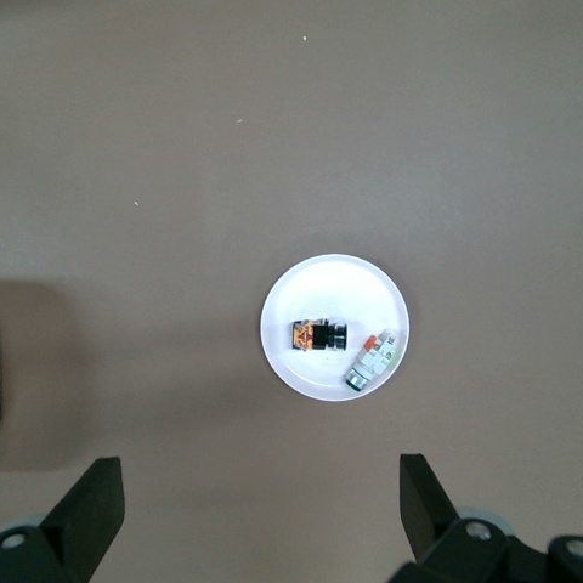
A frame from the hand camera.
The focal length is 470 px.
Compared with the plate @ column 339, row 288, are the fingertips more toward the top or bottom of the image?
Bottom.
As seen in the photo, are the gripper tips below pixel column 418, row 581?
Nope.
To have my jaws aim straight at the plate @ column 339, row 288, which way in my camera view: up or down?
Up.
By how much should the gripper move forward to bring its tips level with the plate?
43.7 cm.
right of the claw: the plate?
Yep.
